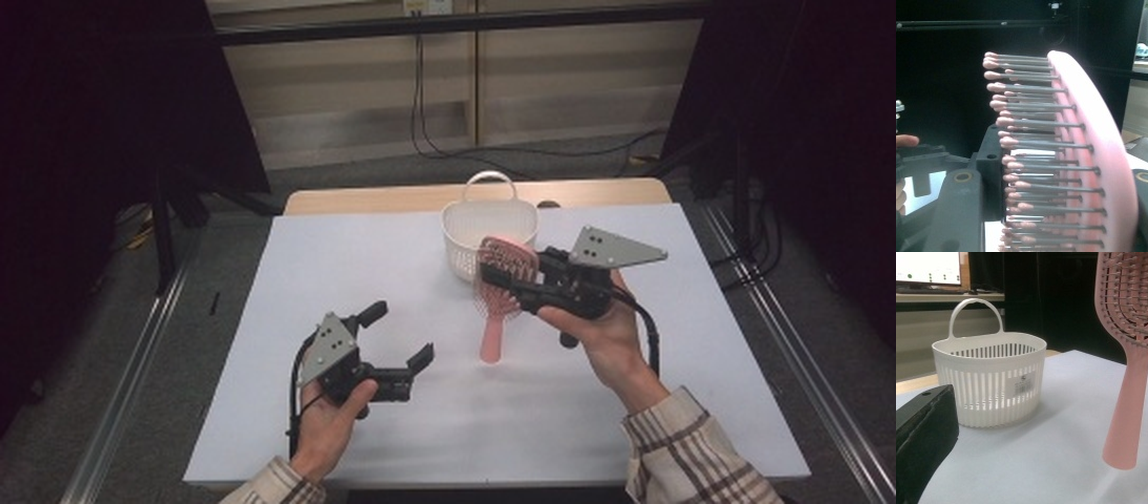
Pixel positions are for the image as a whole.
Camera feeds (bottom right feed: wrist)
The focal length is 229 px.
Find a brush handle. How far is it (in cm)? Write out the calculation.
Pixel: (1127, 410)
Opposite edges: (1117, 467), (1137, 346)
Apparent span = sqrt((1137 - 1117)^2 + (467 - 346)^2) = 123 px
Real span ≈ 10.6 cm
Distance from the camera = focal length * real span / apparent span = 229 * 10.6 / 123 = 19.7 cm
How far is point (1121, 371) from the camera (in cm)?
53.9
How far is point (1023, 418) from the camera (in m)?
0.329
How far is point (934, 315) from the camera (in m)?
1.394
